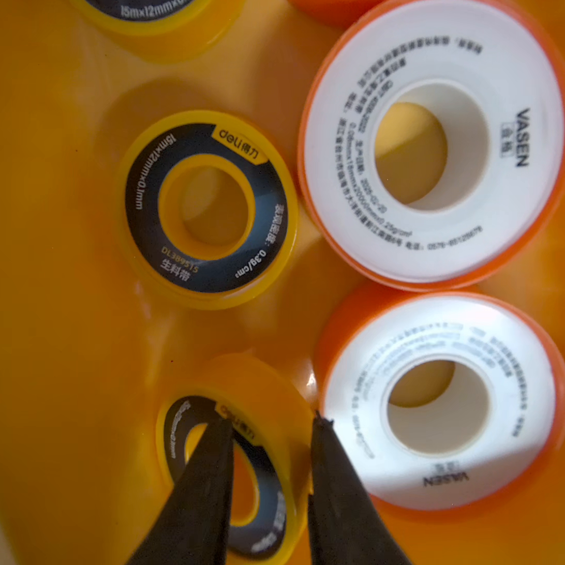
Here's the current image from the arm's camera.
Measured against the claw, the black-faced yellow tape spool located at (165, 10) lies left.
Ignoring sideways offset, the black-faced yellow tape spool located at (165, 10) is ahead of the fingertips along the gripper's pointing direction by 4.5 cm.
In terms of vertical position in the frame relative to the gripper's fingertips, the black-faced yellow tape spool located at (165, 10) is further up.
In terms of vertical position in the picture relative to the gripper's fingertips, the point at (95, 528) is further down.
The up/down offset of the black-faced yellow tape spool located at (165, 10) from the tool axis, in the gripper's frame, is 9.9 cm up.
